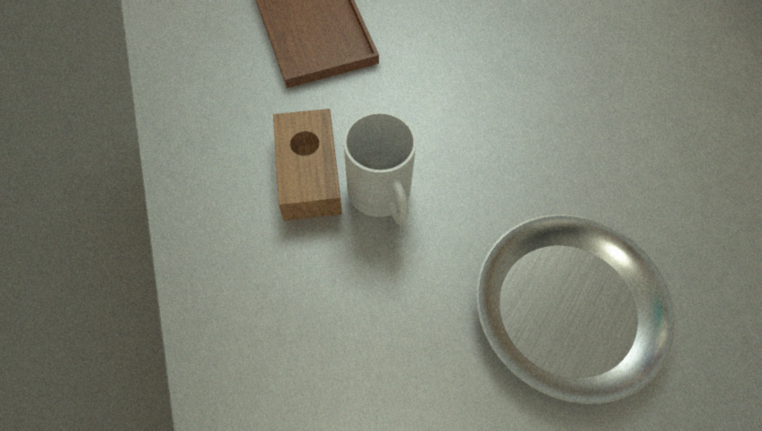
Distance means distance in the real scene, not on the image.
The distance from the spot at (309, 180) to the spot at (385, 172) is 0.108 meters.
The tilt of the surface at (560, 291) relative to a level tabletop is 0°.
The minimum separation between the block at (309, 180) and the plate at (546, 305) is 0.173 meters.
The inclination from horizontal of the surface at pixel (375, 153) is 90°.
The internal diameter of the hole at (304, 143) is 0.035 meters.
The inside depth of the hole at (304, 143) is 0.029 meters.
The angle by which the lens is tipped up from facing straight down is 27°.
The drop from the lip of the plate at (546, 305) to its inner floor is 0.023 meters.
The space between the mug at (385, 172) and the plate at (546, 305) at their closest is 0.094 meters.
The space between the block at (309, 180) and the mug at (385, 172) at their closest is 0.009 meters.
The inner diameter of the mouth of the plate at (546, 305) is 0.205 meters.
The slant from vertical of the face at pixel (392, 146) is 0°.
